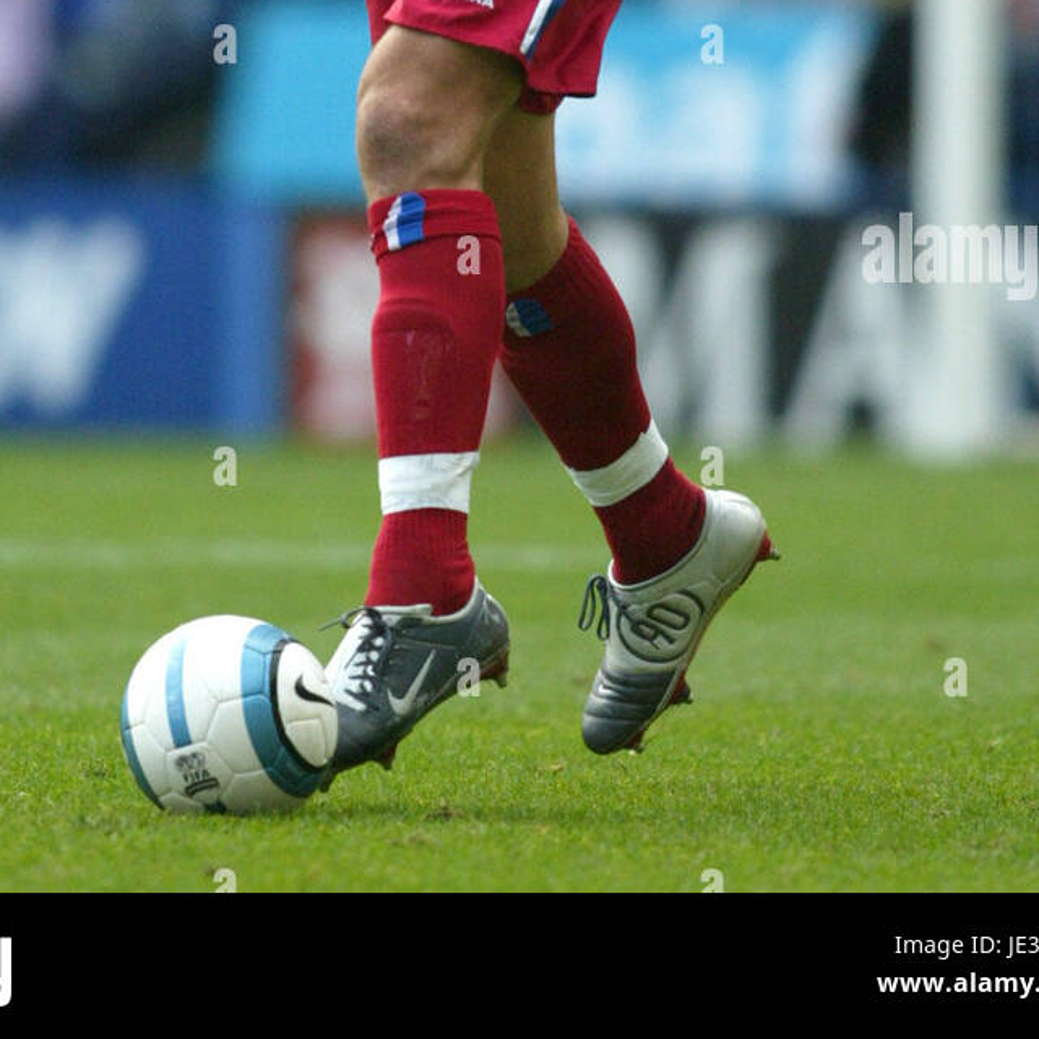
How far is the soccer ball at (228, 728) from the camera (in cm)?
736.7
